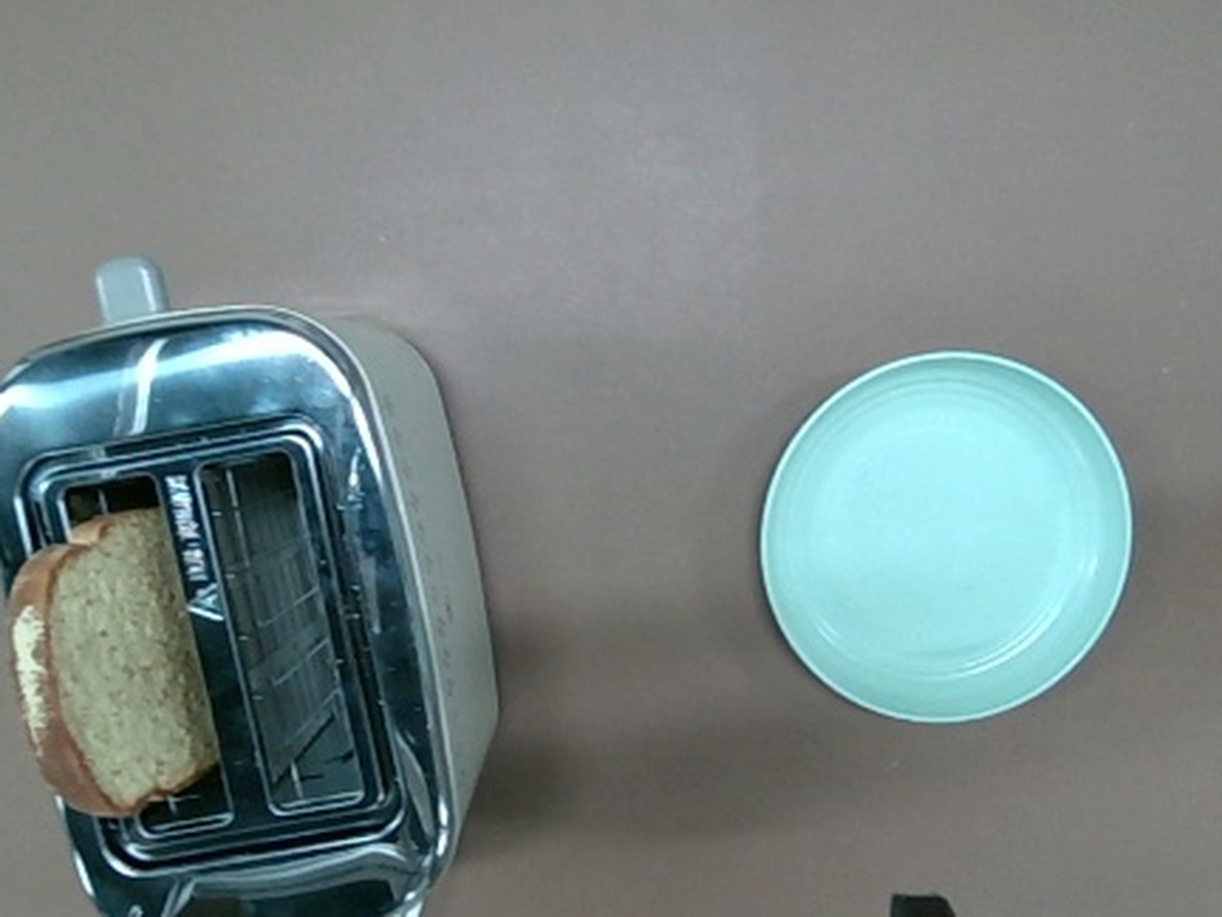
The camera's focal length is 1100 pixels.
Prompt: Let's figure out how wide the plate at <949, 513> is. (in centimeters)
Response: 19.8 centimeters

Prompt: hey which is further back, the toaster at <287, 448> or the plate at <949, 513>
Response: the plate

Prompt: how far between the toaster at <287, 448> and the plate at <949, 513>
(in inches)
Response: 14.0 inches

